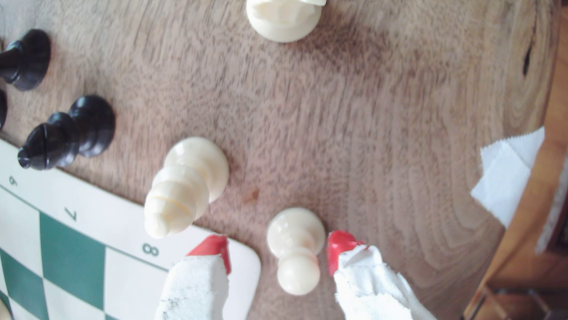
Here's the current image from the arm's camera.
The camera sees the spot at pixel (166, 157) at a depth of 11.0 centimeters.
In this image, the depth of the spot at pixel (188, 241) is roughly 11.8 centimeters.
From the look of it, the spot at pixel (313, 111) is 10.9 centimeters from the camera.
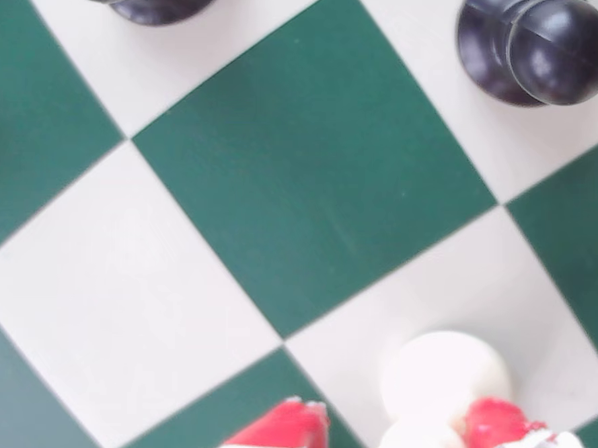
The camera sees the spot at pixel (355, 66) at a depth of 10.7 centimeters.
In this image, the depth of the spot at pixel (266, 39) is roughly 10.7 centimeters.
From the look of it, the spot at pixel (202, 26) is 10.7 centimeters from the camera.
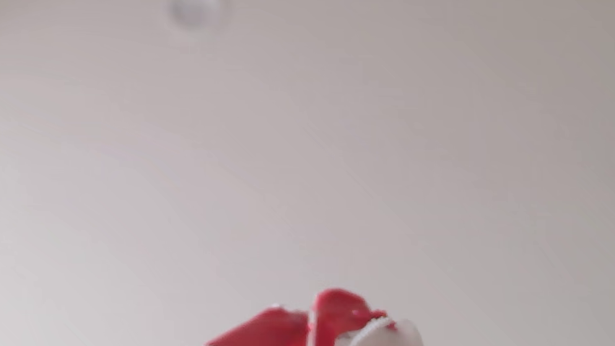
The camera sees the spot at pixel (417, 212) at a depth of 180.5 centimeters.
In this image, the depth of the spot at pixel (340, 84) is roughly 184.6 centimeters.
From the look of it, the spot at pixel (238, 105) is 182.6 centimeters from the camera.
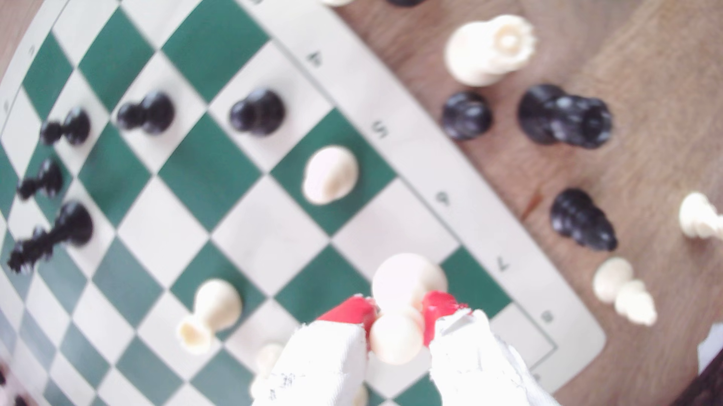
The camera sees the spot at pixel (252, 63) at a depth of 16.6 centimeters.
In this image, the depth of the spot at pixel (433, 87) is roughly 16.9 centimeters.
From the look of it, the spot at pixel (712, 223) is 15.6 centimeters from the camera.
